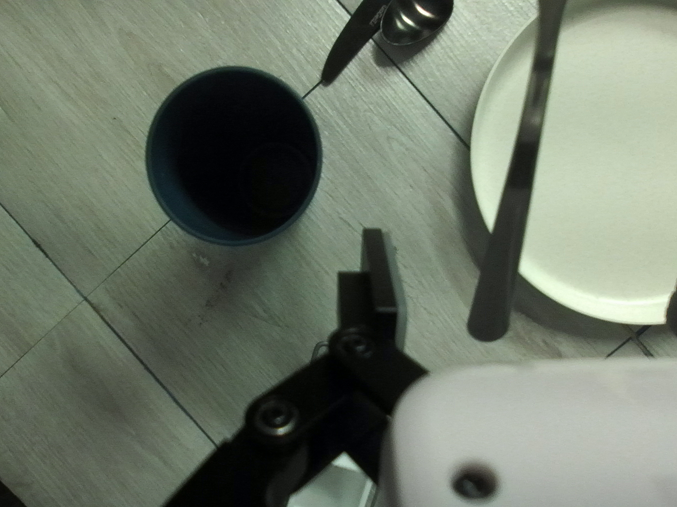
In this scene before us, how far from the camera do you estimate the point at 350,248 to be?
1.321ft

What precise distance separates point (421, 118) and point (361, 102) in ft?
0.159

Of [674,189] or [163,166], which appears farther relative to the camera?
[674,189]

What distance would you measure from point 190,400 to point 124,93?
25.5cm

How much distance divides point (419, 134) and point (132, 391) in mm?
313

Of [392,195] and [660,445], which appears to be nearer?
[660,445]

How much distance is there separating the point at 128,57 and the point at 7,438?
0.334 m

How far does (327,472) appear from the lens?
0.313 m

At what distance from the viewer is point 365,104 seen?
396 millimetres

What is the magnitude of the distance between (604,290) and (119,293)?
38.5 centimetres

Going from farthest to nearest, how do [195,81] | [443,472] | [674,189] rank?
[674,189] → [195,81] → [443,472]

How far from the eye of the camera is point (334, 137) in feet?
1.307

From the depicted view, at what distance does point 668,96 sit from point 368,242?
0.368 metres

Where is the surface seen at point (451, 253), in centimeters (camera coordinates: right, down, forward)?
(8.9, 0.0, 40.1)

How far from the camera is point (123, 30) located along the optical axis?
399mm

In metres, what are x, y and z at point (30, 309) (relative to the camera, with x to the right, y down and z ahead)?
(-0.256, 0.047, 0.415)

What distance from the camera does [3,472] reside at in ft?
1.393

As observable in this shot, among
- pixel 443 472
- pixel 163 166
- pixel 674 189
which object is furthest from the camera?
pixel 674 189

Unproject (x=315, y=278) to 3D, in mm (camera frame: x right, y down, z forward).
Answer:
(-18, 20, 405)

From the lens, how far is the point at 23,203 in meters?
0.409

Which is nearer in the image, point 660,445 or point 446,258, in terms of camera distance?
point 660,445

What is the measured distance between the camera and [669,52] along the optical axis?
0.385 metres

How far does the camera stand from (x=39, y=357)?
0.417 m
